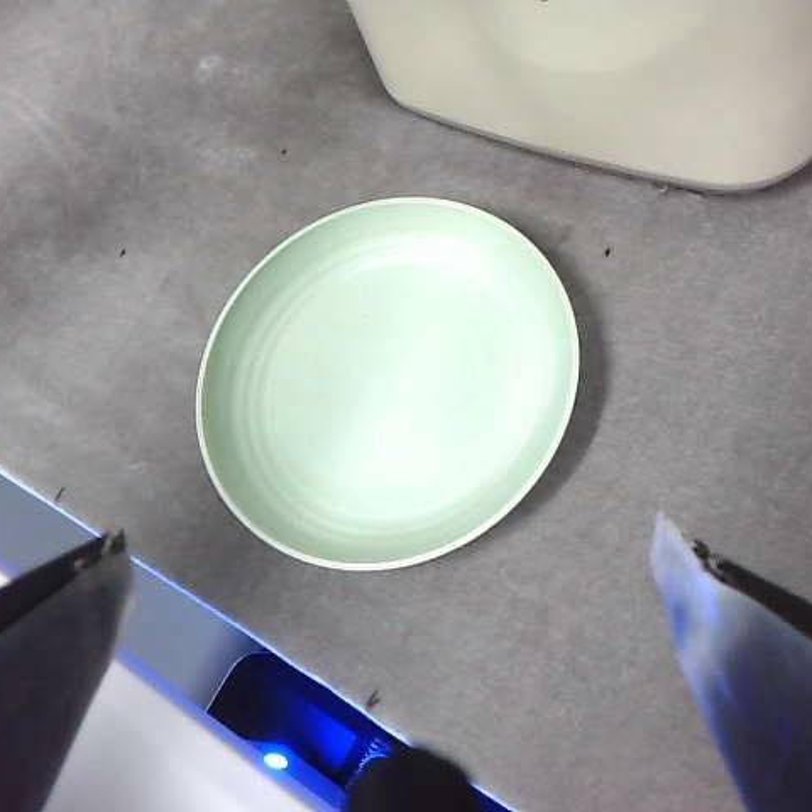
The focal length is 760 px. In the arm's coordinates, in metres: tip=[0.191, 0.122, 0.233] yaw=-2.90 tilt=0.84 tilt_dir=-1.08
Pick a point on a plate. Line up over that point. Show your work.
Plate: at (389, 379)
Going straight down, the gripper lands at: (526, 676)
Offset right in the picture ≈ -0.060 m
Offset up in the picture ≈ 0.142 m
Picture right, in the arm's axes = (cos(yaw), sin(yaw)) = (cos(-2.90), sin(-2.90)) = (-0.971, -0.239)
Picture up, in the arm's axes = (-sin(yaw), cos(yaw)) = (0.239, -0.971)
Move = offset right × picture right + offset up × picture up = -0.060 × (-0.971, -0.239) + 0.142 × (0.239, -0.971) = (0.092, -0.124) m
Target = tip + move = (0.191, 0.122) + (0.092, -0.124) = (0.283, -0.002) m
Length of the move = √(0.092² + (-0.124)²) = 0.154 m
Lined up before moving (within 0.02 m)? 0.154 ≥ 0.02, so no
